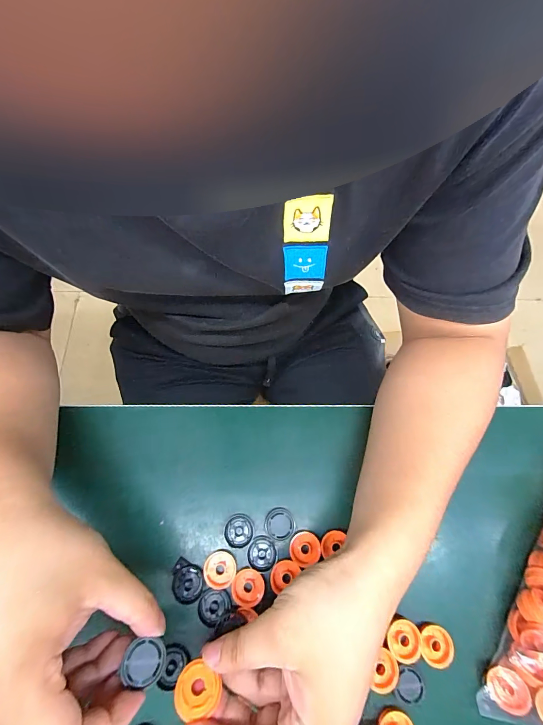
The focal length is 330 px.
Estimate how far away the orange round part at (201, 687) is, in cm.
19.8
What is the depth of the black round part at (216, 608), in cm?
26.1
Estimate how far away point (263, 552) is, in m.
0.27
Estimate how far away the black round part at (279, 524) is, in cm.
28.4
